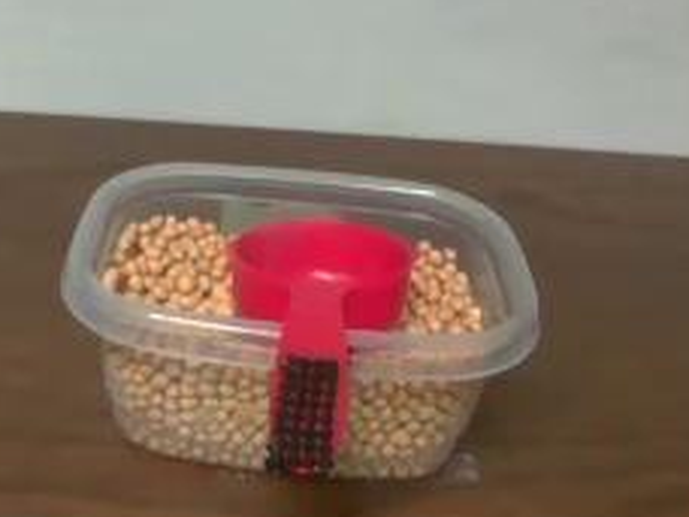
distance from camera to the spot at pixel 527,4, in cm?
about 59 cm
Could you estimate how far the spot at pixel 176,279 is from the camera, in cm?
about 36 cm
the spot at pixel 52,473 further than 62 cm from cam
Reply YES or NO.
NO
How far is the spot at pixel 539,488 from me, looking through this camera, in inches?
about 14 in
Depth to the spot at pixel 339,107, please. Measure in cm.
about 61 cm
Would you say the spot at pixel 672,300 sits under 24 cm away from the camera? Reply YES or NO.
NO
